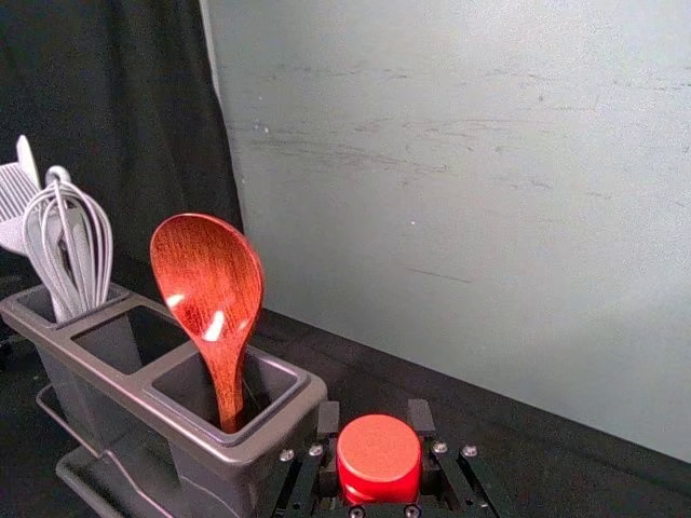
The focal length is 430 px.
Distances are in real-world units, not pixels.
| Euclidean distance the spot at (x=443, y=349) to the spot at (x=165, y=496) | 58.5 cm |
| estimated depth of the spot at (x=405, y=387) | 42.5 cm |
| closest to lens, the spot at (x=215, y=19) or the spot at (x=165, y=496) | the spot at (x=165, y=496) |
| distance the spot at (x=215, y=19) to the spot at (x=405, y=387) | 76.5 cm |
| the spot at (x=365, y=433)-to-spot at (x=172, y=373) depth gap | 7.3 cm |
